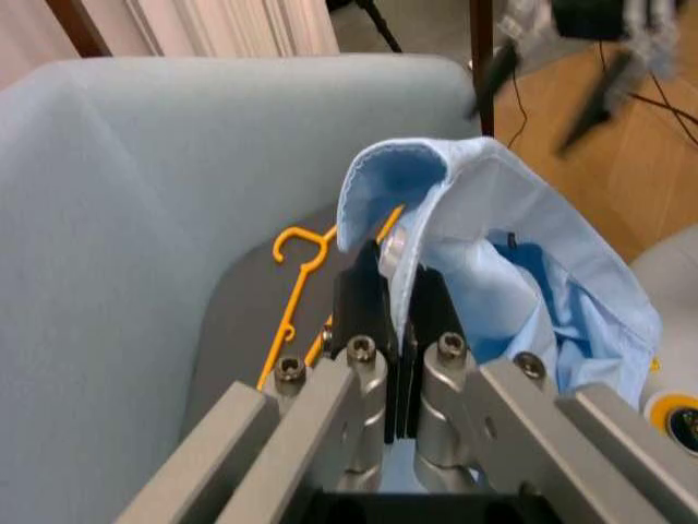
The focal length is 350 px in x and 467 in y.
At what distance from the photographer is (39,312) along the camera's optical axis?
16.29 inches

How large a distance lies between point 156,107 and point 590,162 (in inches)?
50.18

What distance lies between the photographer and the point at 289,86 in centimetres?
54.0

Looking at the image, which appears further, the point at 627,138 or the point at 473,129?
the point at 627,138

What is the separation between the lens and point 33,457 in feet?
1.235

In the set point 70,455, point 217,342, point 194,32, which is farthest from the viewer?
point 194,32

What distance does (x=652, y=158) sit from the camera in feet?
3.600

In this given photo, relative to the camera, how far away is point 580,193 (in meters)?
1.130

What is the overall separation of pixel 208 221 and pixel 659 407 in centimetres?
72.3

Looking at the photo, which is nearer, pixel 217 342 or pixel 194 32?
pixel 217 342

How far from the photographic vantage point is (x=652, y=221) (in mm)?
1009

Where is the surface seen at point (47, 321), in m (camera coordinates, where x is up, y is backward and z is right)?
(-0.051, -0.420, -0.352)

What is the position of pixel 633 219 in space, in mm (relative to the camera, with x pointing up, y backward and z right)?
(97, -1031, 844)

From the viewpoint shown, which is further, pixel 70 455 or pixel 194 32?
pixel 194 32

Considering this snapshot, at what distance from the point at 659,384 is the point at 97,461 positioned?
2.495 ft

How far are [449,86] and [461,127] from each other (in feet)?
0.191

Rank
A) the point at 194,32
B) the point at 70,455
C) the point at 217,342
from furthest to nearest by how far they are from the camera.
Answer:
the point at 194,32, the point at 217,342, the point at 70,455

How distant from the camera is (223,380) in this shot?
1.812 ft

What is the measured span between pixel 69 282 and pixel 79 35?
42.5 centimetres

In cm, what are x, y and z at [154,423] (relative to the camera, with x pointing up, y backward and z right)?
(-17.6, -52.3, -28.1)

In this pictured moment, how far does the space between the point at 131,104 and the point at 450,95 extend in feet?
1.616

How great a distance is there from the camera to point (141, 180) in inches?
23.44

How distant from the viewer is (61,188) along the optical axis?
472 millimetres
